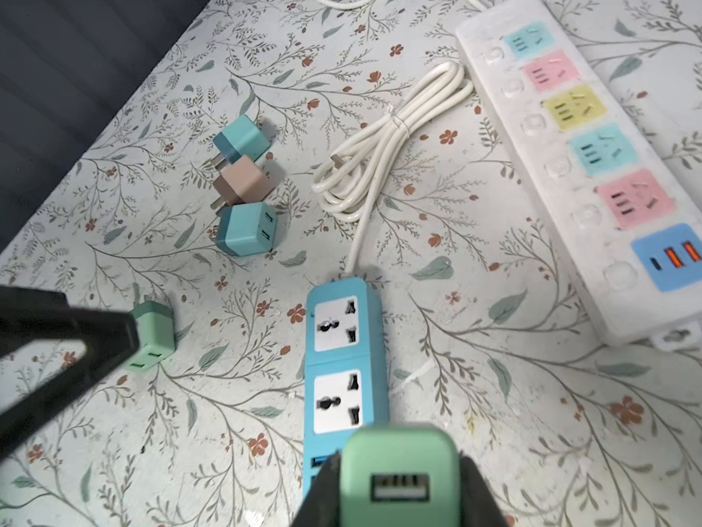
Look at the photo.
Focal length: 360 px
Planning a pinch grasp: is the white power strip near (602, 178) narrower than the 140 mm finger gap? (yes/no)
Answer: yes
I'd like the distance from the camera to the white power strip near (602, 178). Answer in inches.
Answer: ~9.5 in
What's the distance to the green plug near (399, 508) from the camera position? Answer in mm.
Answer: ~75 mm
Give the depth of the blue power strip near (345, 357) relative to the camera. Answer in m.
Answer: ~0.245 m
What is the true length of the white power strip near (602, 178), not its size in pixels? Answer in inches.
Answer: ~12.1 in
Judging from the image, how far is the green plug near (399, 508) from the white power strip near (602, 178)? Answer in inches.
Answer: ~9.4 in
